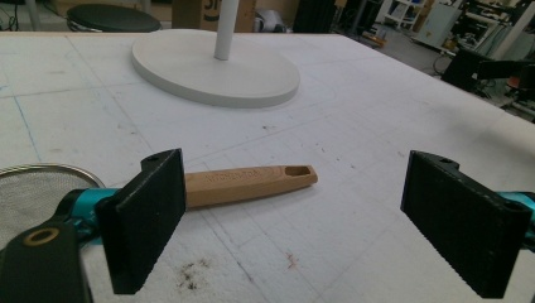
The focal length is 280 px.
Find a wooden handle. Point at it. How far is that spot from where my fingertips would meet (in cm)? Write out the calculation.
Where the fingertips would meet: at (290, 169), depth ≈ 11.4 cm
Wooden handle: at (229, 186), depth ≈ 17.4 cm
Forward = object depth − fingertip depth = 17.4 − 11.4 = 6.0 cm
Right of the fingertips ≈ -3.4 cm
Down from the fingertips ≈ 1.4 cm
Straight-line distance = √(forward² + right² + down²) = √(6.0² + (-3.4)² + 1.4²) = 7.0 cm
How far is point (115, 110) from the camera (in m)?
0.232
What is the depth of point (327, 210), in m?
0.199
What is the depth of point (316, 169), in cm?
23.4
